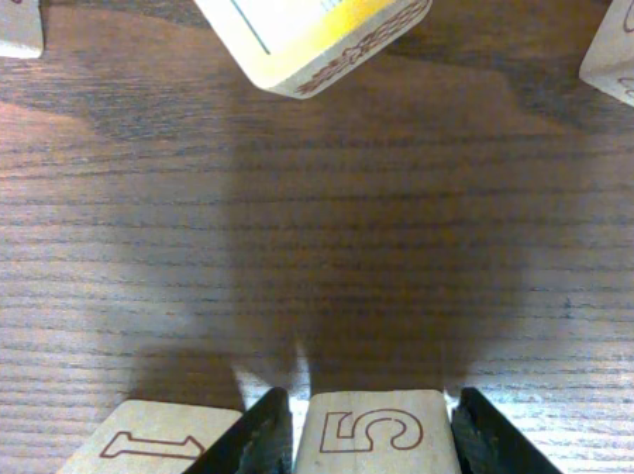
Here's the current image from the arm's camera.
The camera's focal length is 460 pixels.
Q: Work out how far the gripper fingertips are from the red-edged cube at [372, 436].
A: 15 millimeters.
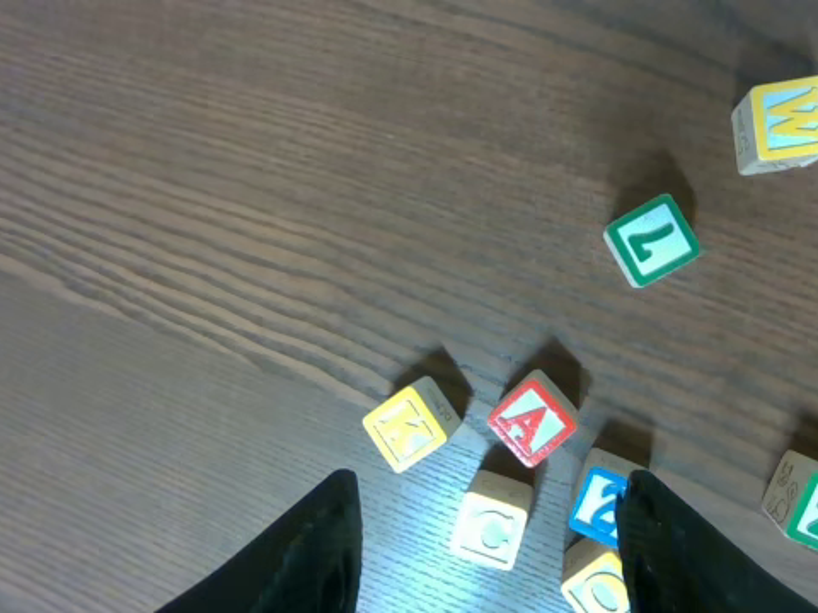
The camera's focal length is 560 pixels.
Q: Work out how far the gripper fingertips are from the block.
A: 147 millimeters.
